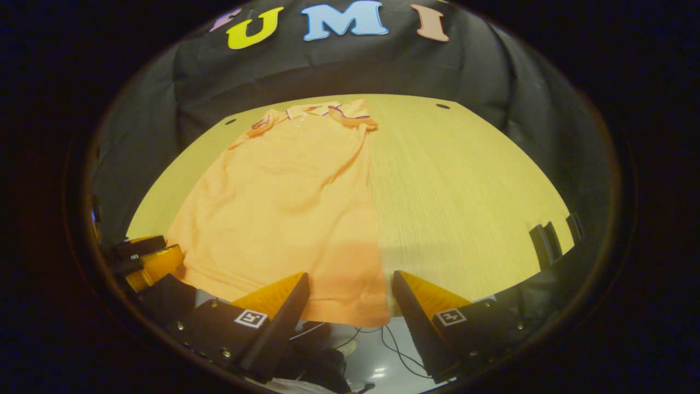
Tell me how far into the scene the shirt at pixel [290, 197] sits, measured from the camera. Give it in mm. 218
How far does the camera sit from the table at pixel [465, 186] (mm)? 219
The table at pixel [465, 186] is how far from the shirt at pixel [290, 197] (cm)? 25.1
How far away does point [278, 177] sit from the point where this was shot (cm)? 24.6
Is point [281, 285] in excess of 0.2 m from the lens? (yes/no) no
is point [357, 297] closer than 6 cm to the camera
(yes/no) no
